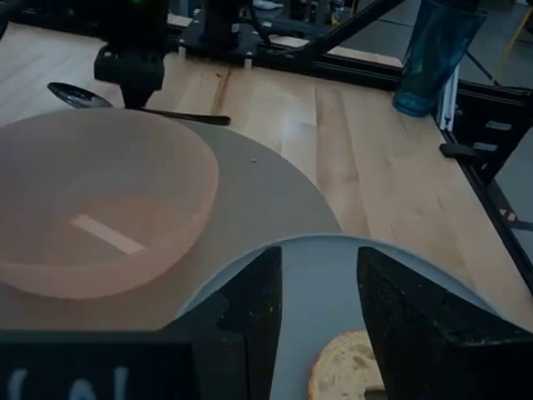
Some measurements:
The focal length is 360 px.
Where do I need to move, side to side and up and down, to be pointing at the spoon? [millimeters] 267mm to the left, then 28mm up
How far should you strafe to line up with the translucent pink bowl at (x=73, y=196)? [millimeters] 207mm to the left
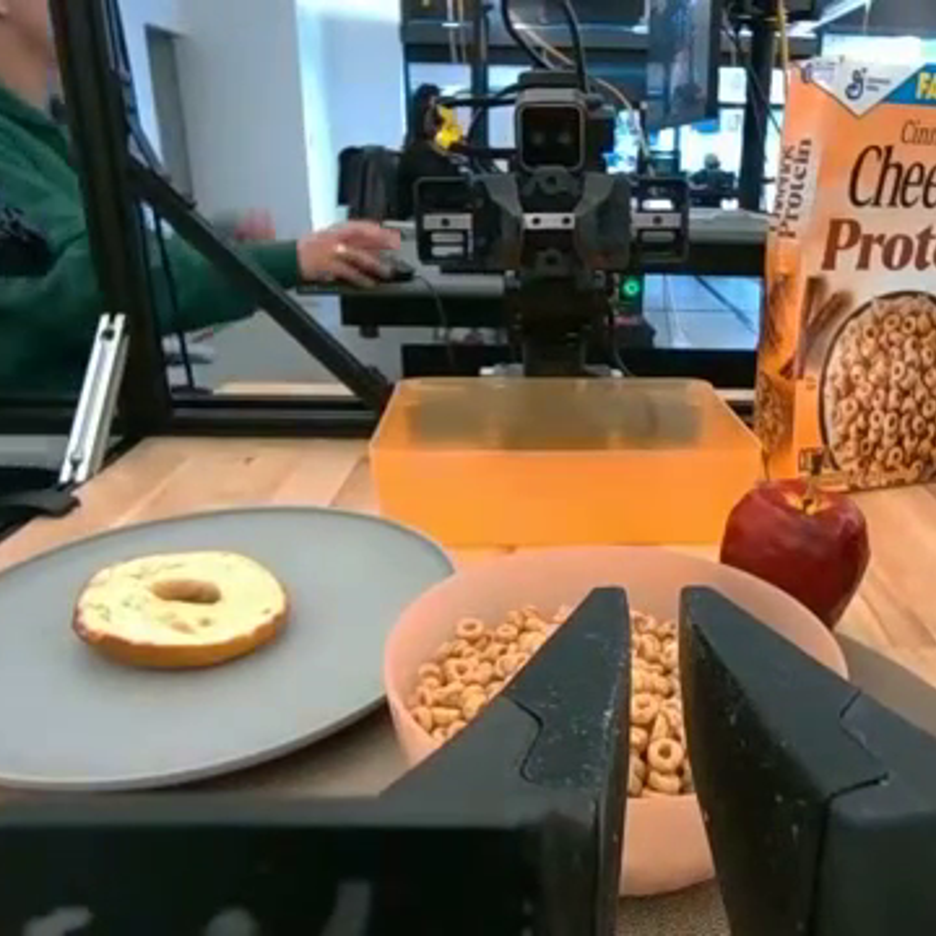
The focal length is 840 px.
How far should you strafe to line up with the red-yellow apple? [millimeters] 93mm to the right
